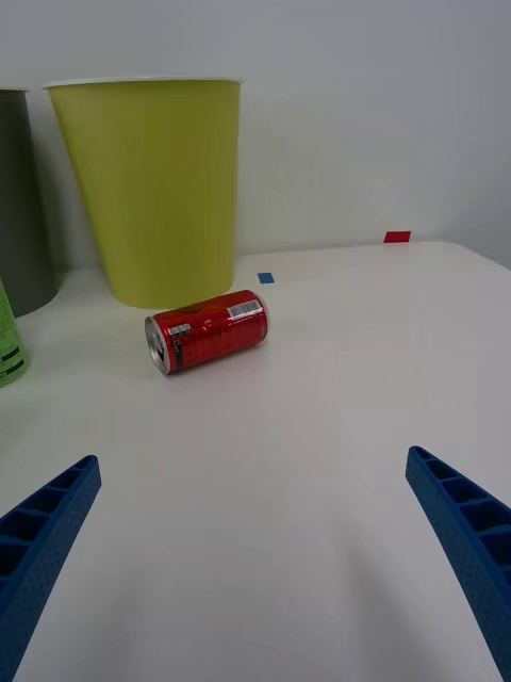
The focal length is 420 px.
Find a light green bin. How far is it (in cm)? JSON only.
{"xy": [152, 182], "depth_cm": 41.4}
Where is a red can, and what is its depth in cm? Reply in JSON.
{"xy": [205, 329], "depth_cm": 35.8}
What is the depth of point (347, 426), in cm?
30.8
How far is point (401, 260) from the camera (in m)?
0.62
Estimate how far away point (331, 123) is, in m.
0.59
